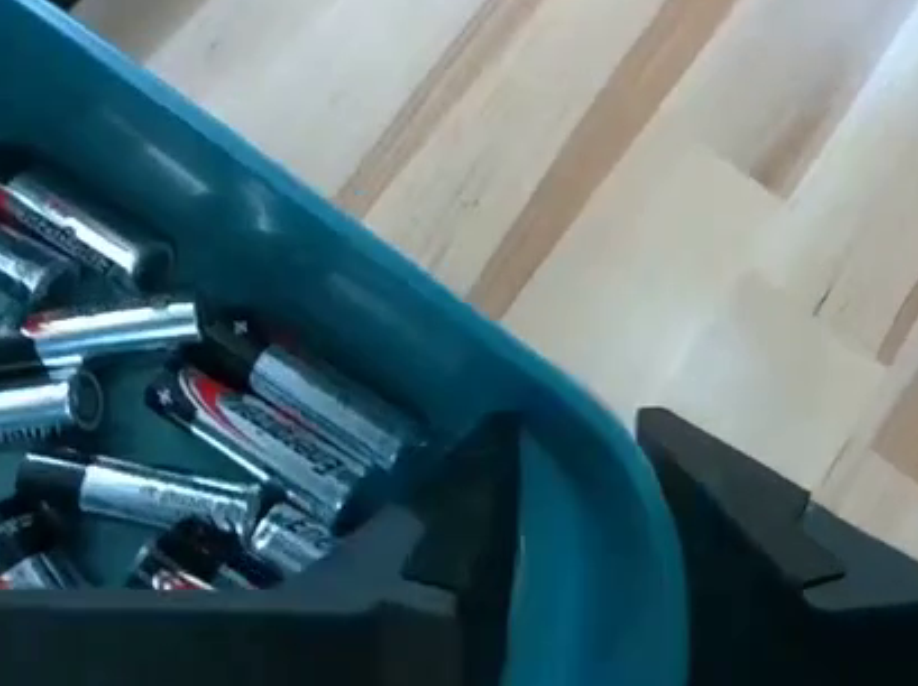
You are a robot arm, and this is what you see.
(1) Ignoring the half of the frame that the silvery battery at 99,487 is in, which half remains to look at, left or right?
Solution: right
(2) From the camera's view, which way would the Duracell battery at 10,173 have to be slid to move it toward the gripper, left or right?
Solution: right
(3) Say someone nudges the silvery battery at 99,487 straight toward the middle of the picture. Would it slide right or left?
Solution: right
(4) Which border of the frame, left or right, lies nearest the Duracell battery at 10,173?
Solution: left
